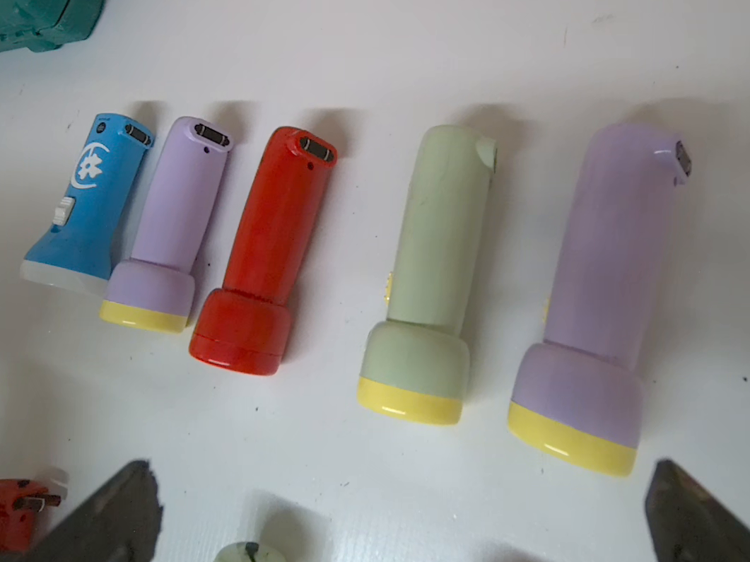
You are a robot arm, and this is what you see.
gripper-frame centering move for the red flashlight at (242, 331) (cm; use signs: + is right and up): [-8.1, -6.2]
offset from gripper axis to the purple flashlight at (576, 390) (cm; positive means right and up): [+6.1, -3.7]
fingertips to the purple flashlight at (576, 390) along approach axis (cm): 6.5
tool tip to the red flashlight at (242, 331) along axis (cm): 12.6
